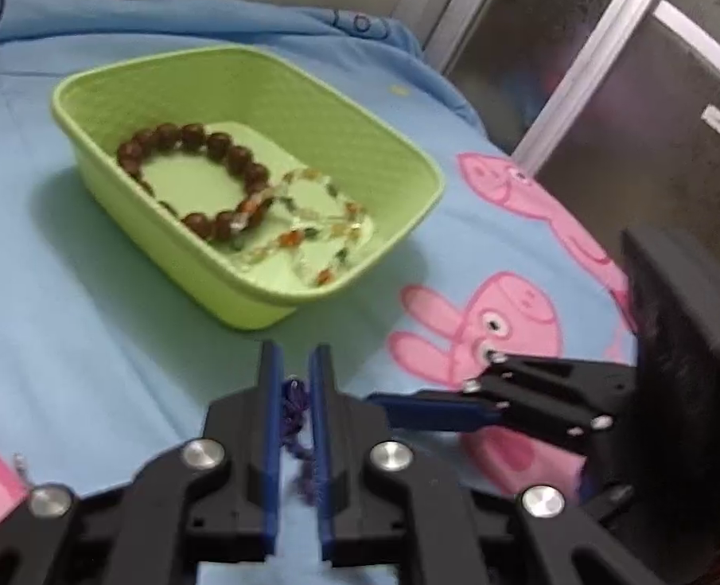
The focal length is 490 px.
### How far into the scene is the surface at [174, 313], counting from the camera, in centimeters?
20.5 cm

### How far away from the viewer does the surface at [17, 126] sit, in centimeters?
22.5 cm

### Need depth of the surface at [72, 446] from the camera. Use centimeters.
14.8 cm

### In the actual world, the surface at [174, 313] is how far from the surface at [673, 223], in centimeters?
55.2 cm

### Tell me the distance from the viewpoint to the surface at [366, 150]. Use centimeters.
30.3 cm

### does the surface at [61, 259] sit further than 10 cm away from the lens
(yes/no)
yes

